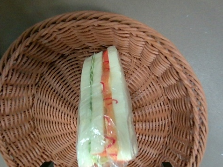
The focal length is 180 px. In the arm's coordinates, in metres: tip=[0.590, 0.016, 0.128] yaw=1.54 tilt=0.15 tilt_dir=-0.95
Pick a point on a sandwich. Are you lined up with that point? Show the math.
Sandwich: at (104, 115)
Going straight down, the gripper lands at: (109, 164)
Offset right in the image ~ -0.006 m
Offset up in the image ~ 0.038 m
Image right, in the arm's axes = (cos(yaw), sin(yaw)) = (cos(1.54), sin(1.54)) = (0.031, 1.000)
Image up, in the arm's axes = (-sin(yaw), cos(yaw)) = (-1.000, 0.031)
Move = offset right * image right + offset up * image up = -0.006 * (0.031, 1.000) + 0.038 * (-1.000, 0.031) = (-0.038, -0.005) m
New position = tip + move = (0.590, 0.016) + (-0.038, -0.005) = (0.552, 0.011) m
Distance to move = sqrt((-0.038)**2 + (-0.005)**2) = 0.038 m
Lined up (within 0.02 m)? 0.038 >= 0.02, so no
